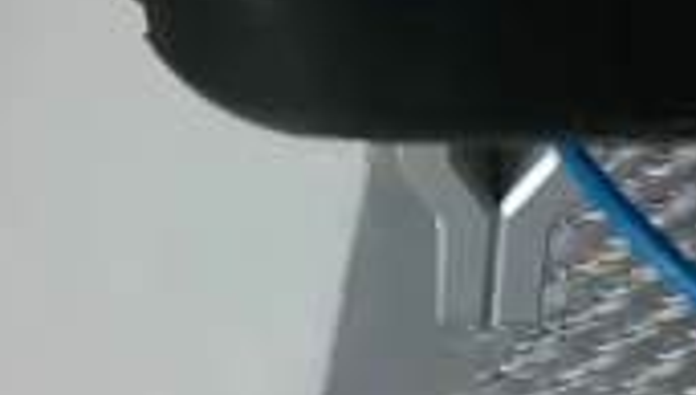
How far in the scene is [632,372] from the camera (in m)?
0.395

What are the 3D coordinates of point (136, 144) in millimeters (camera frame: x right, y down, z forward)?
(-83, -21, 488)

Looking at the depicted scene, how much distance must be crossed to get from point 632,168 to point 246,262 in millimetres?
143

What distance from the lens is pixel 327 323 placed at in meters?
0.431

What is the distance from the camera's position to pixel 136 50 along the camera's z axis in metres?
0.513

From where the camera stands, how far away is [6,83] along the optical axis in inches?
20.42

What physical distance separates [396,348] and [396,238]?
42mm

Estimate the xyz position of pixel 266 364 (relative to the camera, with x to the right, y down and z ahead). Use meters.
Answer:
(-0.028, 0.058, 0.428)

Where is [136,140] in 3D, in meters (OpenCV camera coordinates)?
(-0.083, -0.022, 0.489)

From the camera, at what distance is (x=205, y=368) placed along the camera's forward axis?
432 mm

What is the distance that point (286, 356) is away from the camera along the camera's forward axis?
16.83 inches

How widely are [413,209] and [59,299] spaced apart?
0.443 feet

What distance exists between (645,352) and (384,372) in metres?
0.086

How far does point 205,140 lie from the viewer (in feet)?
1.583

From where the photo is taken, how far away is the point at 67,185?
1.591 feet

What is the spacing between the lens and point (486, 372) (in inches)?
16.00
